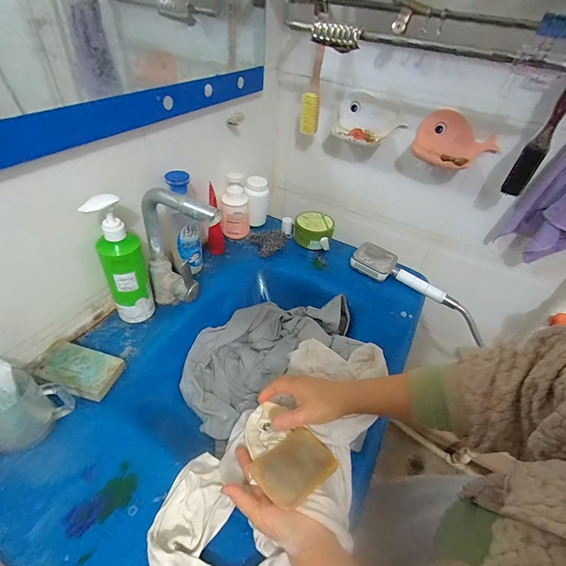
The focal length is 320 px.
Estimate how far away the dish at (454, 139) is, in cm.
66.1
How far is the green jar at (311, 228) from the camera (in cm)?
83.5
